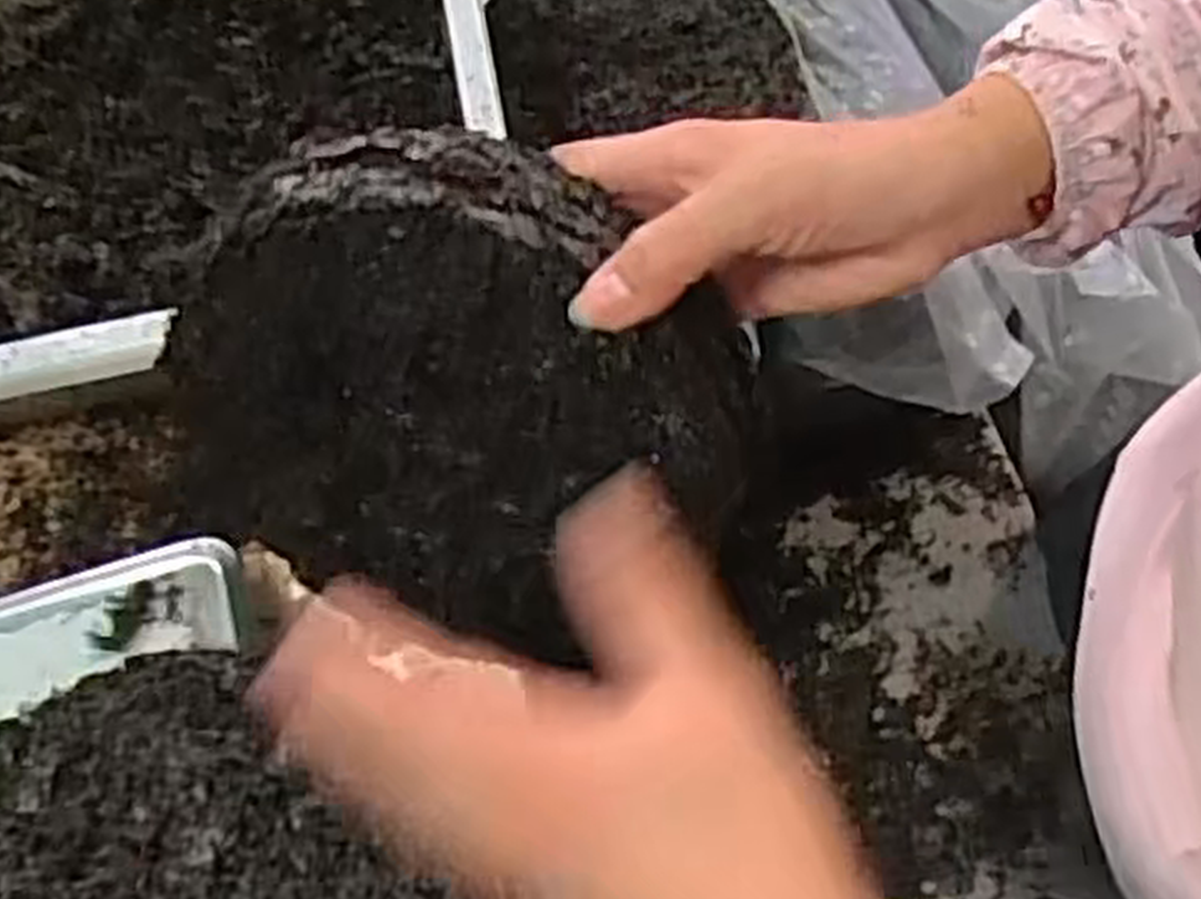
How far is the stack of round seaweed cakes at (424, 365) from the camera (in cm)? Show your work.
Edge pixels: (168, 398), (753, 398)
True span ~ 20.3 cm
Span in the image = 753 - 168 = 585 px
Focal length ~ 1250 px
Depth = focal length * true span / span in the image = 1250 * 20.3 / 585 = 43.4 cm
